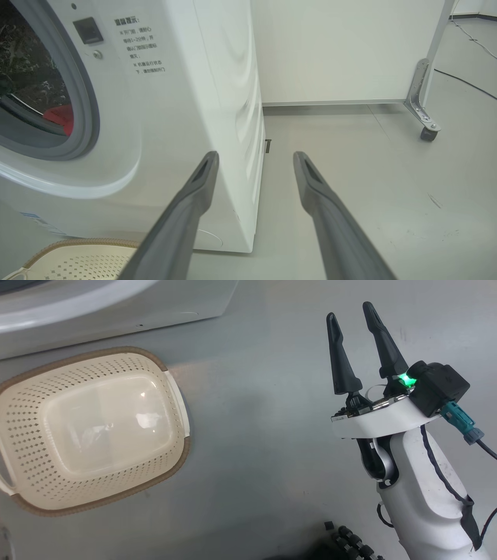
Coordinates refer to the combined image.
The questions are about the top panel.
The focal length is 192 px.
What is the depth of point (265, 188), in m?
0.550
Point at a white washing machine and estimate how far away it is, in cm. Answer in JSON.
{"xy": [186, 116], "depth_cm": 19.2}
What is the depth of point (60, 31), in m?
0.170
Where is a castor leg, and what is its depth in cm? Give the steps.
Position in the image: (427, 123)
Endpoints: (414, 70), (426, 141)
Size in the image = √((426 − 414)² + (141 − 70)²) = 72 px
Real size ≈ 24.6 cm
Distance = focal length × real size / size in the image = 192 × 24.6 / 72 = 65.6 cm
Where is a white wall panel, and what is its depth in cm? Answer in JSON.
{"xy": [330, 50], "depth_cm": 64.2}
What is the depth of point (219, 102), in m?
0.231
